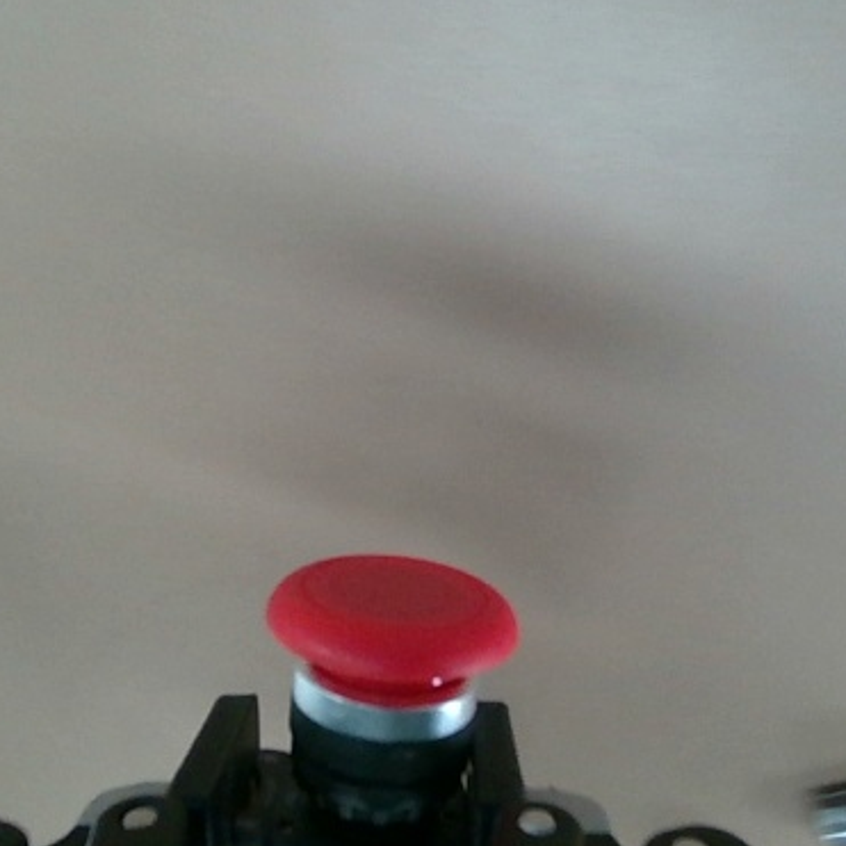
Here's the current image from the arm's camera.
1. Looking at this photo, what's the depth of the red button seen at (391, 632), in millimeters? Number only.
132
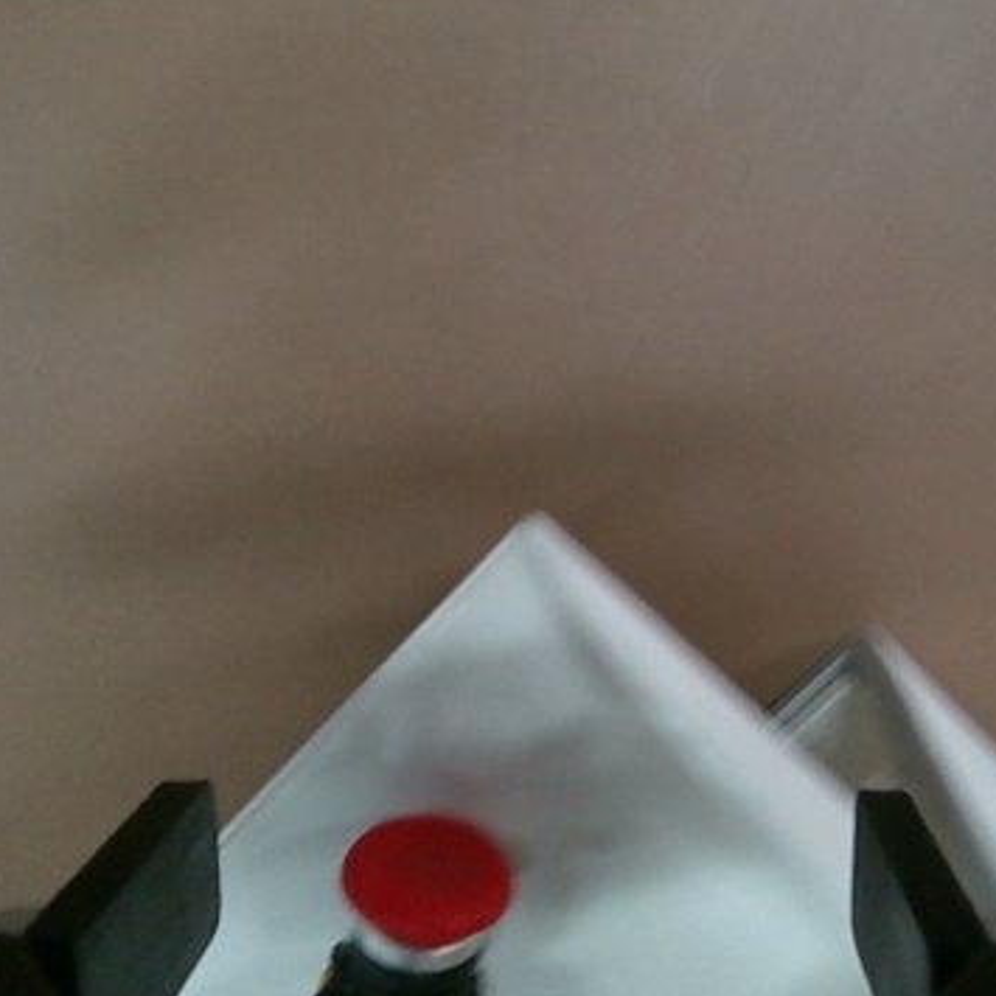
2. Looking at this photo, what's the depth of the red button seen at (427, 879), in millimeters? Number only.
255
